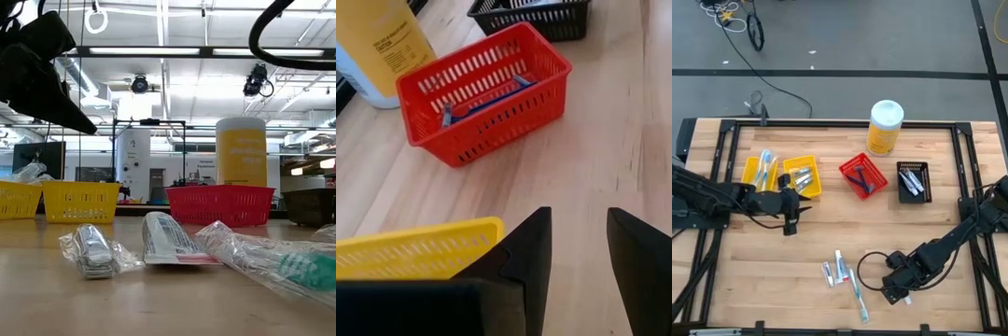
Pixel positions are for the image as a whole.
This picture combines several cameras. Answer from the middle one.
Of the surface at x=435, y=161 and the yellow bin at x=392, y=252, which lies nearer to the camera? The yellow bin at x=392, y=252
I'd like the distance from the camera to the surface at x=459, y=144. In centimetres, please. 27.9 cm
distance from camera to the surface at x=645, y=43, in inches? 13.2 in
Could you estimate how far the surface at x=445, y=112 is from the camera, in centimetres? 34.1 cm
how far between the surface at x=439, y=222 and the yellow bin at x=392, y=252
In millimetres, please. 61 mm
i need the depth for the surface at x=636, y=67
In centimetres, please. 31.5 cm
